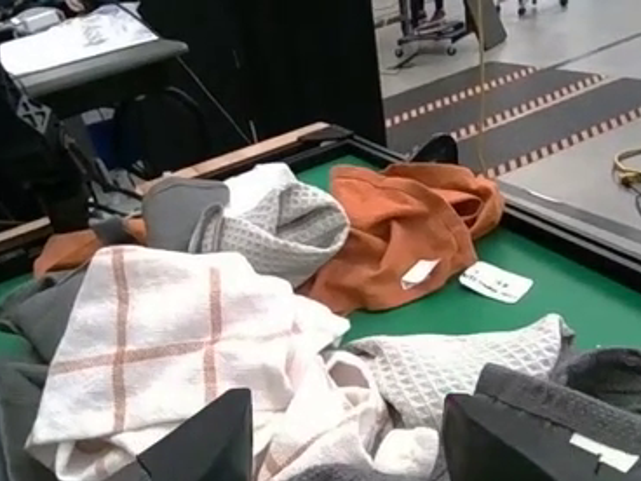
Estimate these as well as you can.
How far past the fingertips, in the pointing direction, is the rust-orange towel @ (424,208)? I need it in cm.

38 cm.

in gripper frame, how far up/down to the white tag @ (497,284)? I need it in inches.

Down: 3 in.

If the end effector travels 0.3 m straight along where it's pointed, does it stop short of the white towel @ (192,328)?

No.

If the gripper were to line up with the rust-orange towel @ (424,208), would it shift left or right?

Right.

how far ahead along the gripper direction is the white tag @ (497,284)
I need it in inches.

13 in.

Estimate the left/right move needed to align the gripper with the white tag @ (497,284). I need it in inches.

Right: 6 in.

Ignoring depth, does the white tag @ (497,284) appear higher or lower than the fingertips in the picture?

Higher.

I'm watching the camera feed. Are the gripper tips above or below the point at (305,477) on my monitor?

Above.

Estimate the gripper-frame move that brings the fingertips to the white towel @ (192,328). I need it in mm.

Left: 71 mm, then down: 64 mm, then forward: 202 mm.

